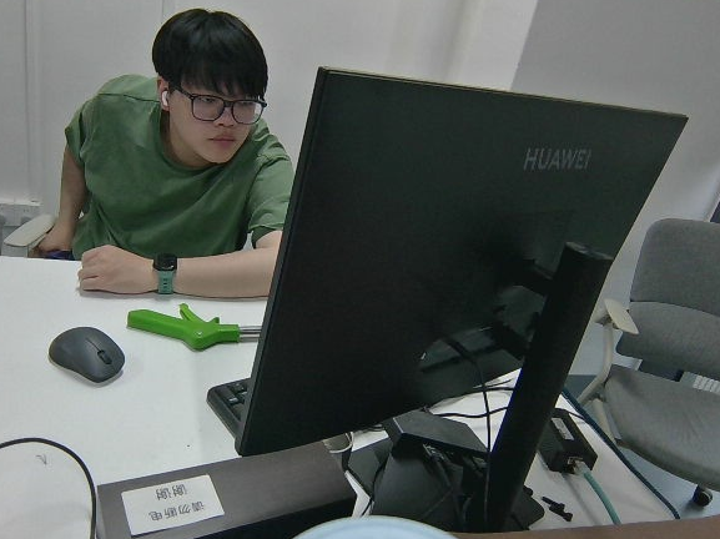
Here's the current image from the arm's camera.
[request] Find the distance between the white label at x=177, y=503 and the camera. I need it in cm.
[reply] The camera is 50.9 centimetres from the white label at x=177, y=503.
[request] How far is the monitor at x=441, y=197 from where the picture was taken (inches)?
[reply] Somewhere near 17.4 inches.
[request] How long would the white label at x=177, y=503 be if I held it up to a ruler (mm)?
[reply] It comes to about 77 millimetres.
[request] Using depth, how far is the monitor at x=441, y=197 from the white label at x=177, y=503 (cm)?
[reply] It's about 34.7 centimetres.
